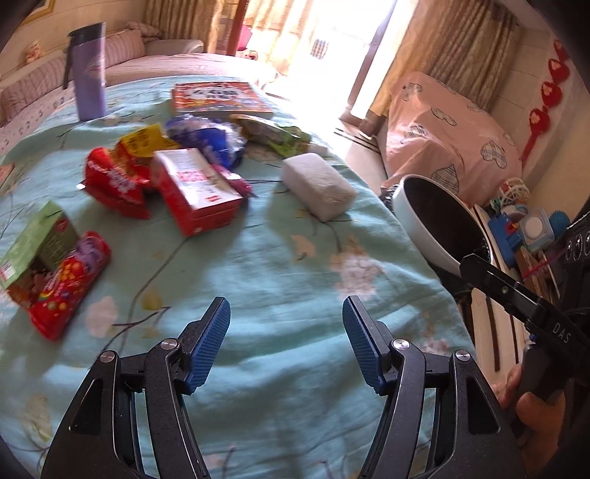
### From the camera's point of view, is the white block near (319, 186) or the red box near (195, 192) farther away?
white block

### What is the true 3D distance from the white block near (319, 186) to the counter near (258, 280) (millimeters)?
111

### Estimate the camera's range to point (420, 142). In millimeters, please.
969

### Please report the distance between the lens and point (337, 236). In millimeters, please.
220

